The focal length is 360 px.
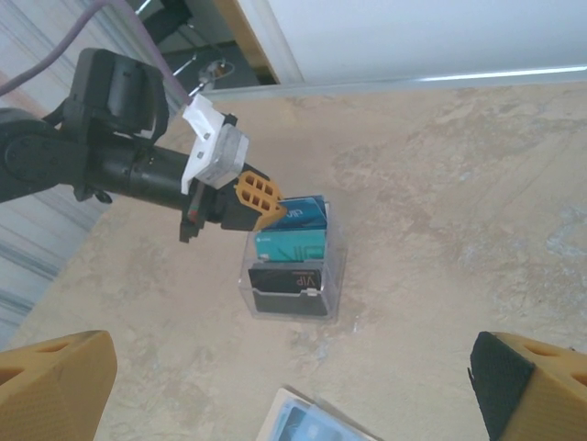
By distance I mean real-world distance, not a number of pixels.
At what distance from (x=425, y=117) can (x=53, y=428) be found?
51.9 centimetres

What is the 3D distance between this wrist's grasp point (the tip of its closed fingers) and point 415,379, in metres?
0.280

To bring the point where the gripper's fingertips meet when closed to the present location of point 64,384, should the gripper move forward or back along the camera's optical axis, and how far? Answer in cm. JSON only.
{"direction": "back", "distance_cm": 1.8}

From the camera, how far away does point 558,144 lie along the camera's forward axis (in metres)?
0.394

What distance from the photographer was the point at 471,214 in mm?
391

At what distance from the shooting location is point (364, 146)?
51.6cm

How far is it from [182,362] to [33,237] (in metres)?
0.447

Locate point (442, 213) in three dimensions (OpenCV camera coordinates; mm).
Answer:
(170, -5, 406)

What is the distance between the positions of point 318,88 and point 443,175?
30.7cm

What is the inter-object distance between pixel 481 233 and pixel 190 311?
36.4 cm

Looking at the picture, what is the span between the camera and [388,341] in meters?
0.354

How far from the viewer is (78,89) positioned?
30.5 cm

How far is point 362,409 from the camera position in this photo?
32.9 centimetres

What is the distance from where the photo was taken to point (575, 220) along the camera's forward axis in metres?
0.344

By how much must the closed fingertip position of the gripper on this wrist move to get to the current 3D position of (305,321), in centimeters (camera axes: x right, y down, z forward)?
(1.5, 8.0, 30.8)

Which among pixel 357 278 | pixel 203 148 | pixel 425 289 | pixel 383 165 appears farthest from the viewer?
pixel 383 165

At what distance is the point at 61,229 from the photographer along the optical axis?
2.338ft

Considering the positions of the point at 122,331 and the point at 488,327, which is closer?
the point at 488,327

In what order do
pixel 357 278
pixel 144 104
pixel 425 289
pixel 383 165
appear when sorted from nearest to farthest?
pixel 144 104 < pixel 425 289 < pixel 357 278 < pixel 383 165

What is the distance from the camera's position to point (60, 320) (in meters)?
0.582

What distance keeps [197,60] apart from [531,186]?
300.2cm

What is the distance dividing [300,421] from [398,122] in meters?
0.398

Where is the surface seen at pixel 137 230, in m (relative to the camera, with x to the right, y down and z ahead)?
(-0.270, 0.021, 0.631)

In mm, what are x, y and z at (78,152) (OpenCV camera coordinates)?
(-178, -55, 300)

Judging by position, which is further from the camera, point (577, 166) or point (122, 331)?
point (122, 331)

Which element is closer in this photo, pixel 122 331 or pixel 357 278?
pixel 357 278

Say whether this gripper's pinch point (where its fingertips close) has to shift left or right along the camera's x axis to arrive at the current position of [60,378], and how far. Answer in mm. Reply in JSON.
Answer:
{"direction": "left", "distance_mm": 49}
